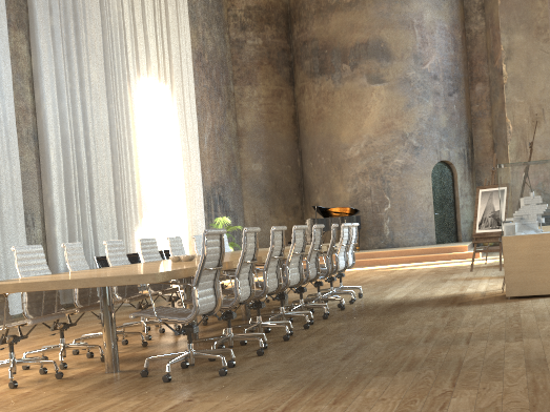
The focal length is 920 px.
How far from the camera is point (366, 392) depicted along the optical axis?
5249 millimetres

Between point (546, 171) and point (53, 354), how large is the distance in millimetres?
42882

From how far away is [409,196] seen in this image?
25173mm

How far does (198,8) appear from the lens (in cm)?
2399

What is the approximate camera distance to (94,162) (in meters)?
16.7

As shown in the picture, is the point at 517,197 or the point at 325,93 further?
the point at 517,197

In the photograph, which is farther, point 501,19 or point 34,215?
point 501,19

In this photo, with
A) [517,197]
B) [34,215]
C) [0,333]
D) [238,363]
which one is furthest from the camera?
[517,197]

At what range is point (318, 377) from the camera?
19.4 ft

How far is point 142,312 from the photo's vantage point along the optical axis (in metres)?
6.41

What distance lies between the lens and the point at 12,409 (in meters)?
5.63

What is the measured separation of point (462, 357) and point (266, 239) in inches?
801

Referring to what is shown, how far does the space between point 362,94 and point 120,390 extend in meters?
20.1

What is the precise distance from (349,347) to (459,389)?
227 centimetres

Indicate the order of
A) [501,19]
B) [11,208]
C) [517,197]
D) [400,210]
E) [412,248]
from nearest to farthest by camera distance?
1. [11,208]
2. [501,19]
3. [412,248]
4. [400,210]
5. [517,197]

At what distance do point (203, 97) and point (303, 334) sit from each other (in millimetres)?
15875

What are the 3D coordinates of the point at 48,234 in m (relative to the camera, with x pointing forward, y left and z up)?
(15.05, 3.68, -0.48)

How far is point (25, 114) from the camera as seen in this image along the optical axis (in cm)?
1484

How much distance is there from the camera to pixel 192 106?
2235 centimetres

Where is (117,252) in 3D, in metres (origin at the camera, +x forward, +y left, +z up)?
(9.52, 1.63, -0.49)

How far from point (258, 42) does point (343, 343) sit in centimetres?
2011

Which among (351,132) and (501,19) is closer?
(501,19)

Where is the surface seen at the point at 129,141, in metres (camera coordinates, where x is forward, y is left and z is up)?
(18.38, 2.86, 1.26)
